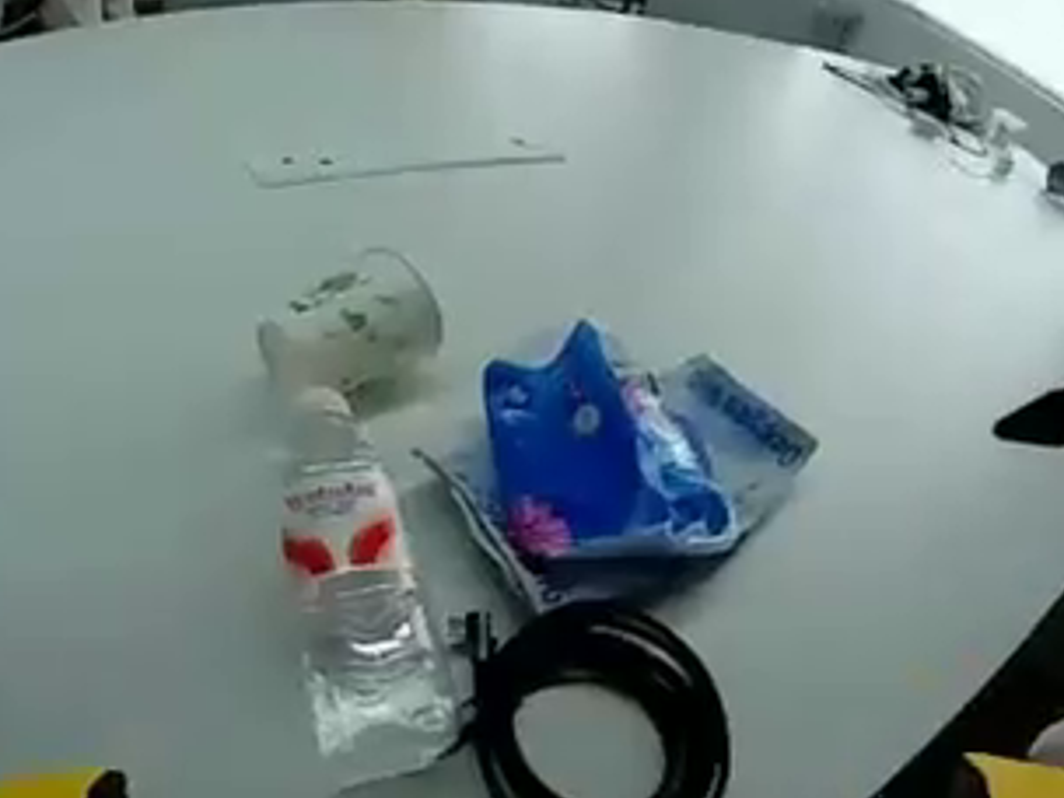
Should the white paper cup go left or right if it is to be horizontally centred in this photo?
Right.

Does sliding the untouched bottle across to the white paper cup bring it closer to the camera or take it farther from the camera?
Farther.

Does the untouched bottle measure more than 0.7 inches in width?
Yep.

